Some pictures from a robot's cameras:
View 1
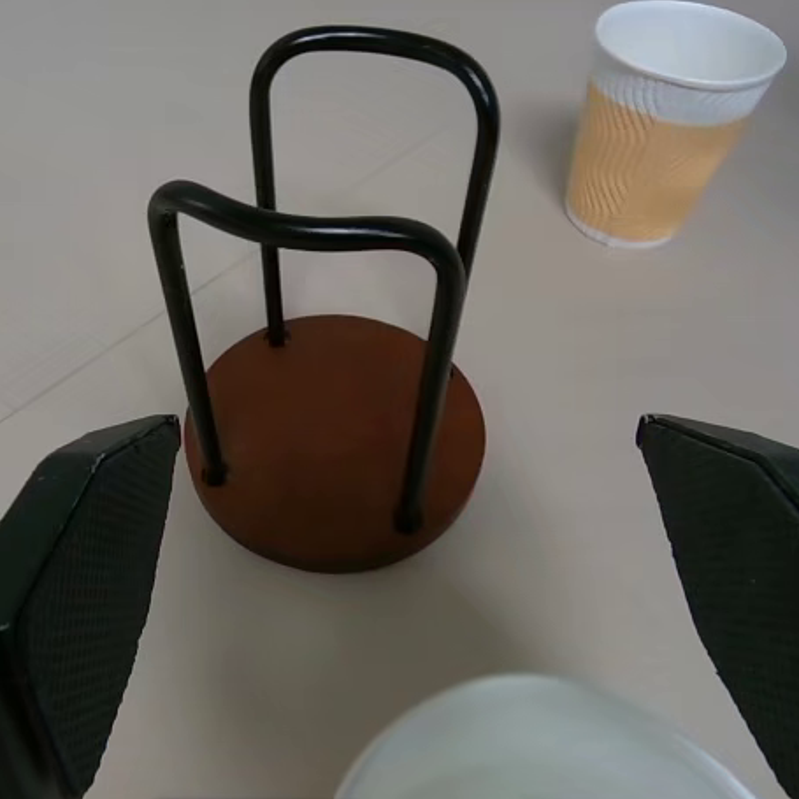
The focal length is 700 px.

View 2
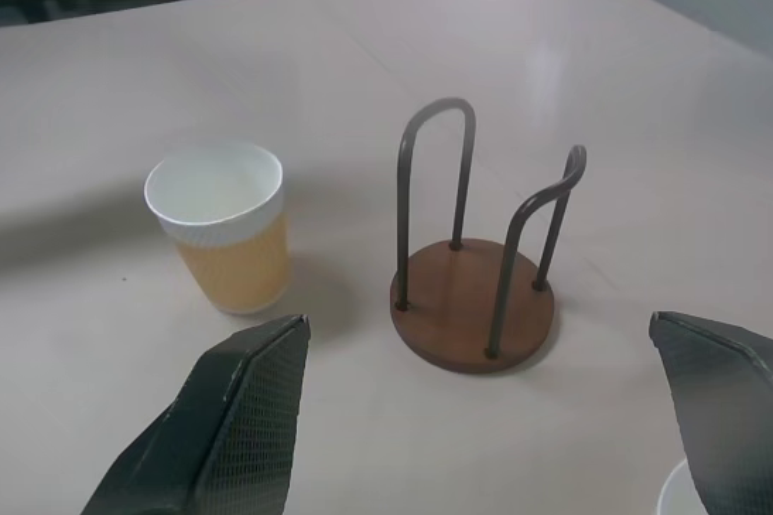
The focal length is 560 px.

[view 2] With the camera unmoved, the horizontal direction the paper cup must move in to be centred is right.
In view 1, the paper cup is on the right.
